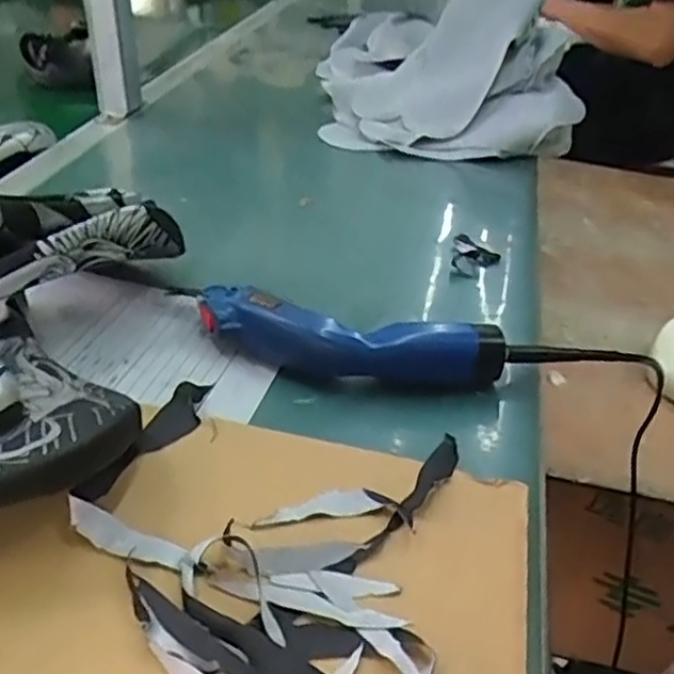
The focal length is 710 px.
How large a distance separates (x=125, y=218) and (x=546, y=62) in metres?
0.664

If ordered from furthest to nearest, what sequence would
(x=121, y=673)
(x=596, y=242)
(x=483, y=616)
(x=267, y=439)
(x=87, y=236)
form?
1. (x=596, y=242)
2. (x=87, y=236)
3. (x=267, y=439)
4. (x=483, y=616)
5. (x=121, y=673)

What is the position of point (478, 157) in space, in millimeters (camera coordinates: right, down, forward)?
(176, -224, 885)

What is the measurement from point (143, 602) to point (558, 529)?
2.418 ft

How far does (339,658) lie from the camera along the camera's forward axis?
1.055 ft

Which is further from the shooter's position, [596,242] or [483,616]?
[596,242]

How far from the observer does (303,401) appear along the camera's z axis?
492 millimetres

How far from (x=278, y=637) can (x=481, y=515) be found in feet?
0.456

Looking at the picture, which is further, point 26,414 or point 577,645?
point 577,645

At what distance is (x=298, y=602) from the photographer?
34.2 cm

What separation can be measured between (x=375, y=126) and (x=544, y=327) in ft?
1.127

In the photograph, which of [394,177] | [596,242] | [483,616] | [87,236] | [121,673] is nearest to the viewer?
[121,673]

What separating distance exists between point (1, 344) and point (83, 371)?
0.070m

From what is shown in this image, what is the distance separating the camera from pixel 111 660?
0.315 meters

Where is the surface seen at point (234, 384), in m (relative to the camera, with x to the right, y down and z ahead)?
(-0.072, 0.033, 0.498)

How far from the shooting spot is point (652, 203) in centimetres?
129.3

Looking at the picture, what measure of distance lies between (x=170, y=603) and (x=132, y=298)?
0.308 metres

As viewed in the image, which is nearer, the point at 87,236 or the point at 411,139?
the point at 87,236

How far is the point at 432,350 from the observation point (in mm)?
487

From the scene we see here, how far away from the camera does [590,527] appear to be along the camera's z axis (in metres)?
0.912

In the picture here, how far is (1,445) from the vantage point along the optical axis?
1.124 feet

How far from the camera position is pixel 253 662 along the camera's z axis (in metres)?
0.310

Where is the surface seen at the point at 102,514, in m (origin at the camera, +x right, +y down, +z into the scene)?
(-0.120, 0.091, 0.364)
